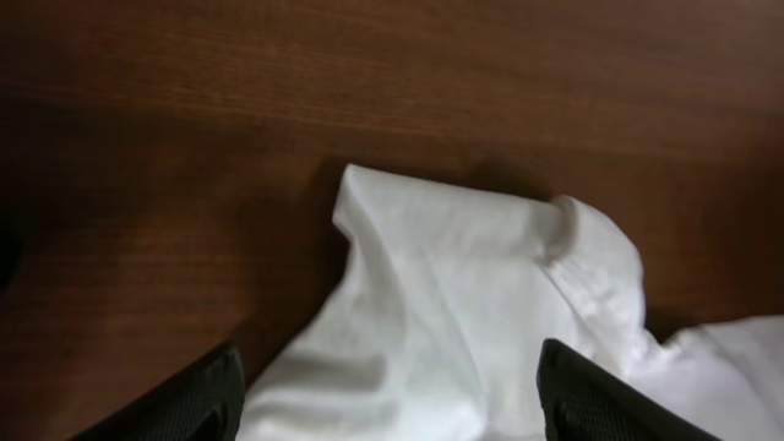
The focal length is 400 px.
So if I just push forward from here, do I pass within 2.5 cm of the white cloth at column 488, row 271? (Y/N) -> N.
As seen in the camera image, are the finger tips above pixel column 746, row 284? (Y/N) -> N.
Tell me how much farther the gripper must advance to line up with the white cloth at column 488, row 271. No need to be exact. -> Still 0.07 m.
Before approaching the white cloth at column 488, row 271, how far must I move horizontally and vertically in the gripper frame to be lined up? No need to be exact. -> Move the gripper 0.04 m right and 0.02 m down.
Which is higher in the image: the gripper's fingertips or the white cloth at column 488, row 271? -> The white cloth at column 488, row 271 is higher in the image.
